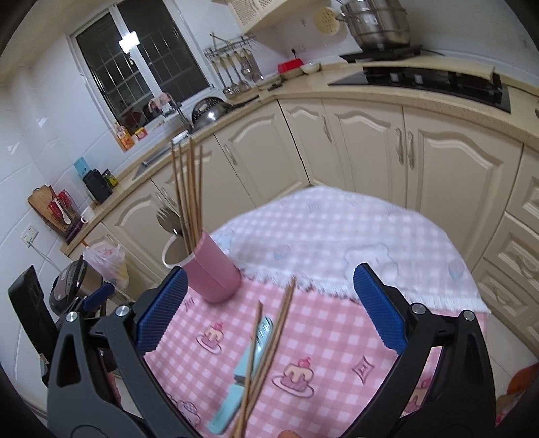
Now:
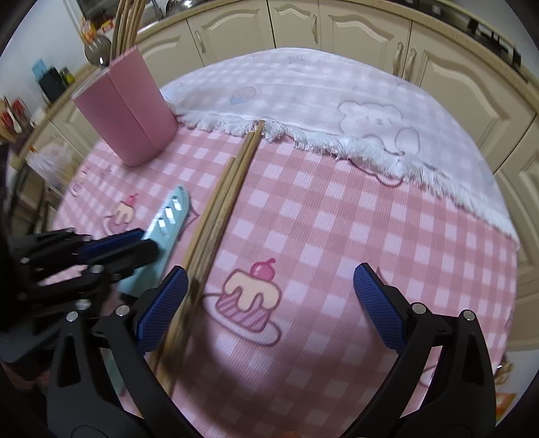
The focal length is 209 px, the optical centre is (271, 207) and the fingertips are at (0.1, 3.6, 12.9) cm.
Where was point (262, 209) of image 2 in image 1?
[302, 333]
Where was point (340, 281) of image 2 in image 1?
[342, 364]
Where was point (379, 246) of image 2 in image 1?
[364, 345]
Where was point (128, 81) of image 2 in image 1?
[208, 260]
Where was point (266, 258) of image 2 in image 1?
[305, 357]
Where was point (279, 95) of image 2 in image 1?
[305, 251]
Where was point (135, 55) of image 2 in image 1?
[207, 240]
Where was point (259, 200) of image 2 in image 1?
[300, 328]
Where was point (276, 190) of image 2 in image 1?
[308, 322]
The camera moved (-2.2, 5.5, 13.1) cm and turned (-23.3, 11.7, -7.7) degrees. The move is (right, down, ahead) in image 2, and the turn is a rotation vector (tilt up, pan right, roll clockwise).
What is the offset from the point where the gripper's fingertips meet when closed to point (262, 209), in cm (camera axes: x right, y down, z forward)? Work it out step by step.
Match in image 1: (302, 333)
Lens distortion: too large to triangulate
Estimated depth ≈ 14.2 cm
Right of the camera = (x − centre x) × depth ÷ focal length = (262 − 271) × 14.2 ÷ 209 = -0.6 cm
Down from the camera = (y − centre y) × depth ÷ focal length = (209 − 207) × 14.2 ÷ 209 = 0.1 cm
From the fingertips = (right, down, depth) − fingertips = (-0.6, 0.1, 14.2) − (0.1, 3.6, 12.9) = (-0.7, -3.5, 1.3) cm
Would the fingertips close on that exact spot? no
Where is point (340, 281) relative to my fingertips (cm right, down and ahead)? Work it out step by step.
Match in image 1: (342, 364)
Lens distortion: too large to triangulate
Estimated depth ≈ 11.2 cm
Right of the camera ≈ 4.0 cm
Down from the camera ≈ 4.3 cm
From the fingertips = (right, down, depth) − fingertips = (4.0, 4.3, 11.2) − (0.1, 3.6, 12.9) = (3.9, 0.7, -1.7) cm
Would the fingertips close on that exact spot? maybe
